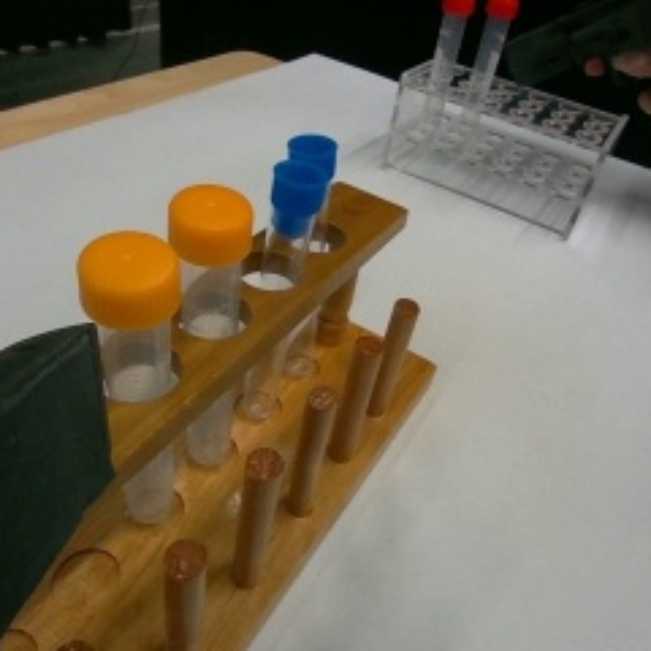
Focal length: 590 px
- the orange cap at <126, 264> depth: 4.8 inches
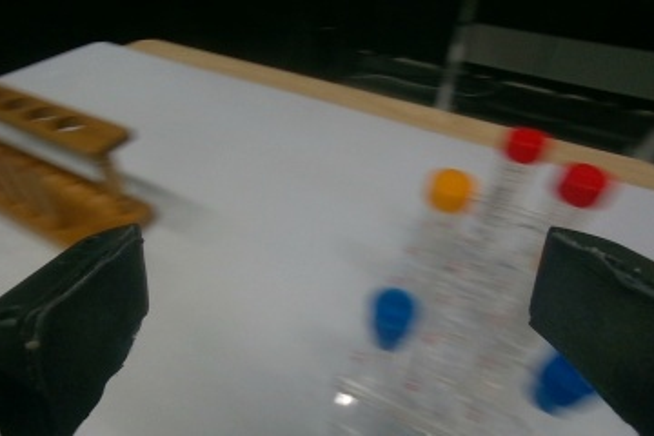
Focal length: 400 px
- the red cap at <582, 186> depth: 6.6 inches
